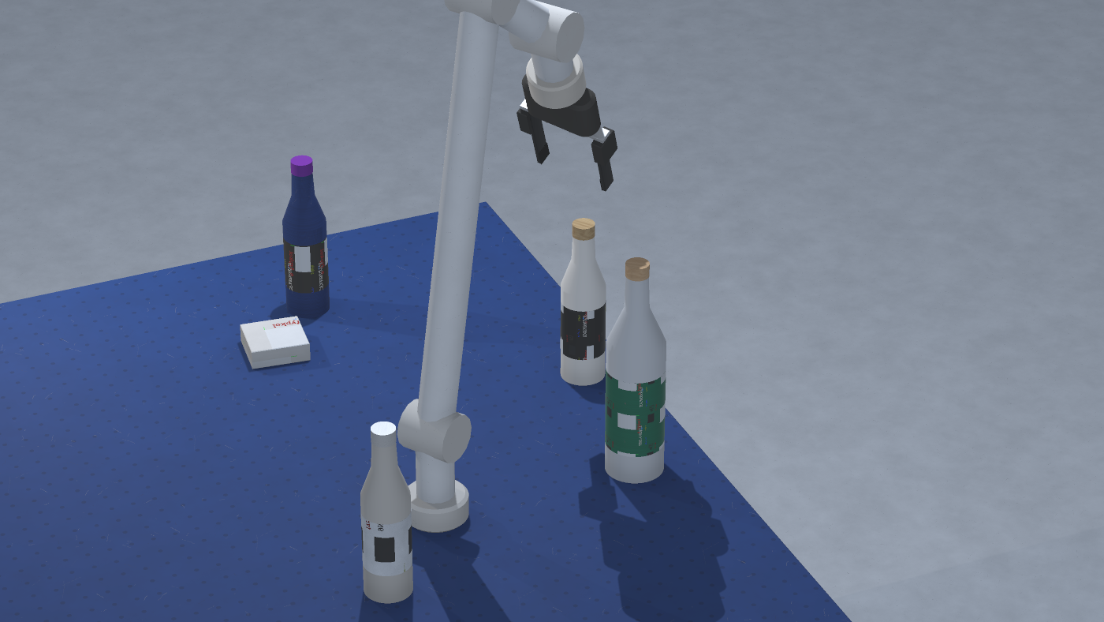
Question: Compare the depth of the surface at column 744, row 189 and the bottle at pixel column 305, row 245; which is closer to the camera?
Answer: The bottle at pixel column 305, row 245.

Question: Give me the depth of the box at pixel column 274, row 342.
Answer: 4.3 m.

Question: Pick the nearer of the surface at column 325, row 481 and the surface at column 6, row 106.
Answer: The surface at column 325, row 481.

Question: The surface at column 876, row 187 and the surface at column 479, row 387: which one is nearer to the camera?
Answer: The surface at column 479, row 387.

